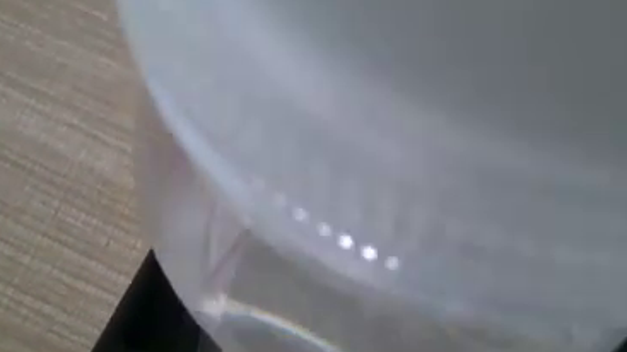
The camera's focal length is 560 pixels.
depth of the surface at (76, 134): 21.7cm
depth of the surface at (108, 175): 21.4cm
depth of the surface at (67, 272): 20.4cm
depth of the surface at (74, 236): 20.7cm
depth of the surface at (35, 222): 20.8cm
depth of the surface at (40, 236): 20.7cm
